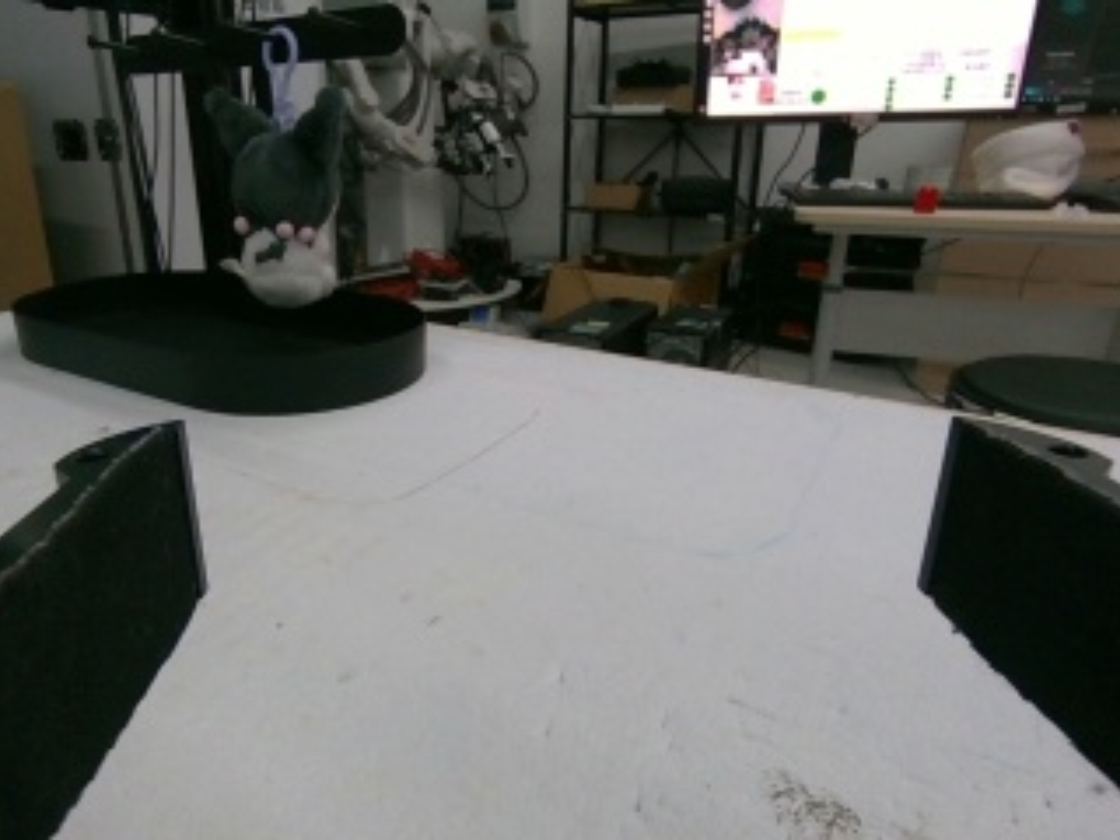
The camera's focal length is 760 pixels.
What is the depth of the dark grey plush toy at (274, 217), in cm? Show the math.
True size: about 10.7 cm
Endpoints: (274, 124), (274, 302)
Apparent size = 302 - 124 = 178 px
Distance = focal length * true size / apparent size = 760 * 10.7 / 178 = 45.7 cm
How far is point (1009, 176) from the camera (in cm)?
144.7
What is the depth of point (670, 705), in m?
0.193
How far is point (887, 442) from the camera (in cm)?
34.7
